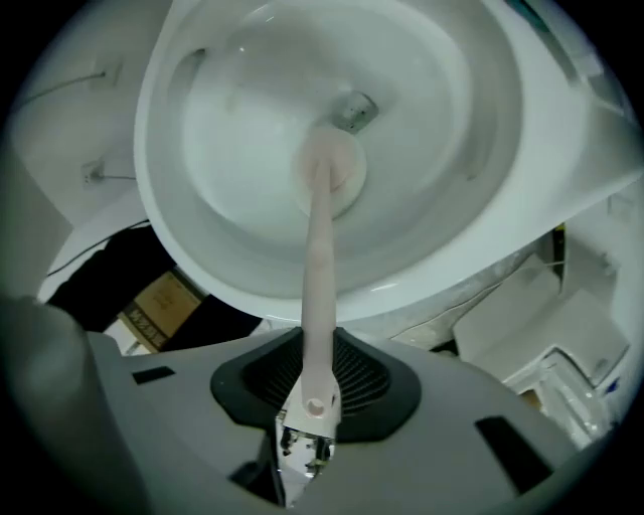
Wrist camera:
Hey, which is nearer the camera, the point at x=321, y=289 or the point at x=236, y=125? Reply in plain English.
Going with the point at x=321, y=289.

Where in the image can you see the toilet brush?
x=319, y=251

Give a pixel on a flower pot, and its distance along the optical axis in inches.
I can't find the flower pot in this picture.

